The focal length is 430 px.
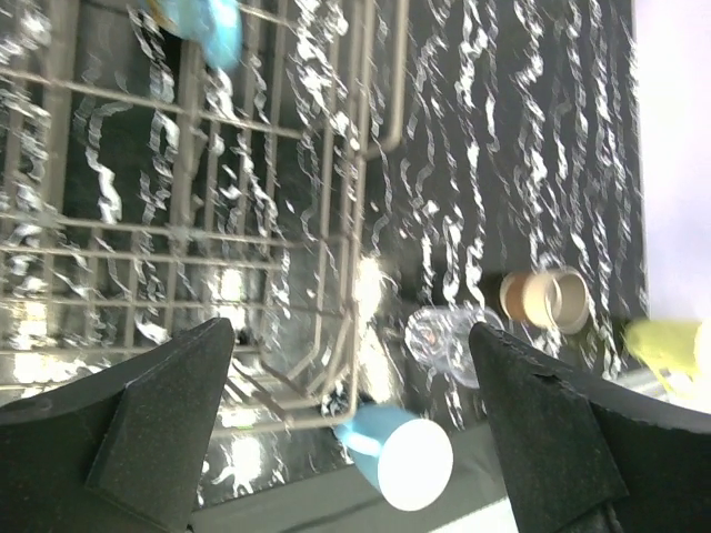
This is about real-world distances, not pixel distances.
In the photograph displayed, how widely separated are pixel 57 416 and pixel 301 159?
428mm

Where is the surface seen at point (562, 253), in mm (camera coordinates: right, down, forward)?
(313, -26, 656)

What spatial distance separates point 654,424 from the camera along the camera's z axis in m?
0.061

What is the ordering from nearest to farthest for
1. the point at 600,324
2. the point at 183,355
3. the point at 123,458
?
1. the point at 123,458
2. the point at 183,355
3. the point at 600,324

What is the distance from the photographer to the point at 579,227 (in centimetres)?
67.3

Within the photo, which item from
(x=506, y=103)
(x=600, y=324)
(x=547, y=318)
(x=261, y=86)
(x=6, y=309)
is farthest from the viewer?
(x=600, y=324)

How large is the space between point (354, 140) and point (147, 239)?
24.6 centimetres

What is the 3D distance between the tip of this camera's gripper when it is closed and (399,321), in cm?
37.9

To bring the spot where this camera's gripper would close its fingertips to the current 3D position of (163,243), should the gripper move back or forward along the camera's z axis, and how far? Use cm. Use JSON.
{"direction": "forward", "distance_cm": 25.3}

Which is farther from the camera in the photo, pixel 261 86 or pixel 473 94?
pixel 473 94

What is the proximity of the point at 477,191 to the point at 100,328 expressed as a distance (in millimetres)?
462

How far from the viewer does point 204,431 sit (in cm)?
12.1

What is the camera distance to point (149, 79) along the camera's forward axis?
39.7 centimetres

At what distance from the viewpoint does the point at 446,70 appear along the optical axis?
21.81 inches

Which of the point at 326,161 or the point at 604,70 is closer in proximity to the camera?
the point at 326,161

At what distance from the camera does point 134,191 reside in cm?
39.2

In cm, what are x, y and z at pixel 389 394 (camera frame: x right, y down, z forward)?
(3.8, 14.8, 51.6)

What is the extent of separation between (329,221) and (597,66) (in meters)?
0.547

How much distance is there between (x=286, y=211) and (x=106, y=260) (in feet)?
0.573

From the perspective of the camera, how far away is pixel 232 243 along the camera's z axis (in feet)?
1.417

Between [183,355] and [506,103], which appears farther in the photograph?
[506,103]

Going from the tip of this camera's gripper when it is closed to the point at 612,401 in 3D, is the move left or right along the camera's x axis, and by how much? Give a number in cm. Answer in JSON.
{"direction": "right", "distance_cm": 4.9}

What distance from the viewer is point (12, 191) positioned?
0.350 m

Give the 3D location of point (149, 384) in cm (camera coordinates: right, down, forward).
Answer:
(-4.2, 2.3, 8.7)

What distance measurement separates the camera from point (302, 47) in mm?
466

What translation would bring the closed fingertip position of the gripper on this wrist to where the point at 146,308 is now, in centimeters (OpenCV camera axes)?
(-19.2, 1.5, 24.7)

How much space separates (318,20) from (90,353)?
1.343 ft
